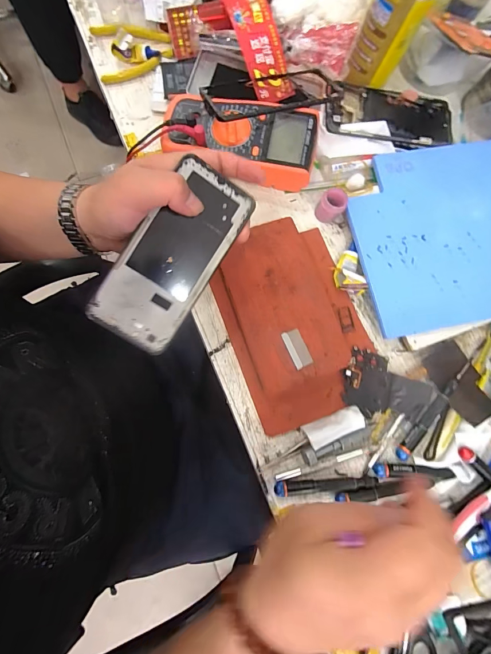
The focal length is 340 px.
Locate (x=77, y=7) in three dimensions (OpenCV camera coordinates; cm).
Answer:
(-23.8, -45.3, 44.8)

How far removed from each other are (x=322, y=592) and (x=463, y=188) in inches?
17.79

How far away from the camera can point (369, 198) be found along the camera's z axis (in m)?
0.41

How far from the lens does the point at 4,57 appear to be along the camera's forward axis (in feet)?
4.36

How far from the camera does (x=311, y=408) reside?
0.37m

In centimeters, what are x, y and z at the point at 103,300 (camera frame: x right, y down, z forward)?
(-11.7, -2.2, 27.4)

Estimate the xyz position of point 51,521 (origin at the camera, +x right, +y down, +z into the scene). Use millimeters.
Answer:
(-138, 137, 239)

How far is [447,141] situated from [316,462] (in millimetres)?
430

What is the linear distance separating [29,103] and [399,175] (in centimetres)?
151.6

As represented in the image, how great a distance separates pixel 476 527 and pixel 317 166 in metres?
0.44

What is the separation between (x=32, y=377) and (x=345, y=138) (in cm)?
43.8

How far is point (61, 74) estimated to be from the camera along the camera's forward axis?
1086 mm

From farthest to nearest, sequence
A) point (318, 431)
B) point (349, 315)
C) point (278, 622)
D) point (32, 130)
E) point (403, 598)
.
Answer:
point (32, 130), point (349, 315), point (318, 431), point (278, 622), point (403, 598)

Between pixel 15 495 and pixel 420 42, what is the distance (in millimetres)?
650

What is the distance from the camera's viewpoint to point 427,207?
1.357 ft

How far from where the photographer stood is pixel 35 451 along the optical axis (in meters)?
0.26

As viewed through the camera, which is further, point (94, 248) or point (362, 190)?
point (362, 190)

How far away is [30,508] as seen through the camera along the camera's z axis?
0.24 metres

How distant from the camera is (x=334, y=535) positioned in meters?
0.21

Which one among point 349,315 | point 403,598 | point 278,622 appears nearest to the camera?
point 403,598

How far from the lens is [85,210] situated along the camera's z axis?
0.28 metres

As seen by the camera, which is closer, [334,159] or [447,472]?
[447,472]

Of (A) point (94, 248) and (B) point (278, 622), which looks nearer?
(B) point (278, 622)
